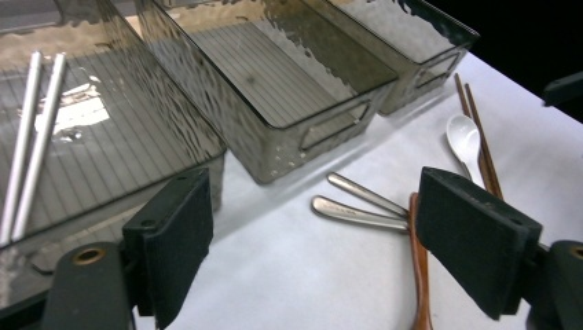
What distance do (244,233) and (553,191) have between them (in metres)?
0.36

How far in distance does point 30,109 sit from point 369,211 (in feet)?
1.04

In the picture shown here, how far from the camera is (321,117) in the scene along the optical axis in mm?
234

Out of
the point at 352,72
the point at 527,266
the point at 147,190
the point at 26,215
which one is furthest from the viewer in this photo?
the point at 352,72

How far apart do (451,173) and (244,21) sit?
16.05 inches

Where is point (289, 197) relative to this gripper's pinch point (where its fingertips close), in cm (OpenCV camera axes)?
(-1.1, 2.1, 15.5)

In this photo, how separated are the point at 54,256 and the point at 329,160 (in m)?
0.23

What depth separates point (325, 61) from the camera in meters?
0.35

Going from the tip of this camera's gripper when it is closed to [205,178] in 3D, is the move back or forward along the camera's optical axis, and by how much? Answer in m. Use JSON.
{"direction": "back", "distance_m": 0.021}

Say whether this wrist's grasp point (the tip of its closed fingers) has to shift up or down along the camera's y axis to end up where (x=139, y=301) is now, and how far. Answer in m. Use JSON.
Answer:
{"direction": "down", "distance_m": 0.023}

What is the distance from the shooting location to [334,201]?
10.63 inches

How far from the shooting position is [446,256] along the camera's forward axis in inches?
3.41

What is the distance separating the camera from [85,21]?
312mm

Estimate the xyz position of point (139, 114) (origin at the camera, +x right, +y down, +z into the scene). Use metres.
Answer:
(-0.147, -0.049, 0.287)

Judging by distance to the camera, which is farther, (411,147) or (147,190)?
(411,147)

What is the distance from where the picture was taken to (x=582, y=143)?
413mm

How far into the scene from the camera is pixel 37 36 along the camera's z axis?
299 mm

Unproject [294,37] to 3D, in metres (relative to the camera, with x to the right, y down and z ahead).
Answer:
(0.004, -0.160, 0.373)

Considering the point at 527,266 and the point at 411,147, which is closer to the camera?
the point at 527,266

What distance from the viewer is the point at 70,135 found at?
25.9 centimetres

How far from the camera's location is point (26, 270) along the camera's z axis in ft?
0.50

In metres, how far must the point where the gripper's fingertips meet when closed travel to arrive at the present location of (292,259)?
0.14

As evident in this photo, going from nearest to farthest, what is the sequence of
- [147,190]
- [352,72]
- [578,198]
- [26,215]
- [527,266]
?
[527,266]
[147,190]
[26,215]
[352,72]
[578,198]

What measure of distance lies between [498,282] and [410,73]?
28.3 cm

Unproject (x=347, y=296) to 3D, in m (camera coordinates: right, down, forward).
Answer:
(0.043, 0.100, 0.227)

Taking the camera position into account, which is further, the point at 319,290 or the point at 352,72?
the point at 352,72

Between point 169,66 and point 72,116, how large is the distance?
106 millimetres
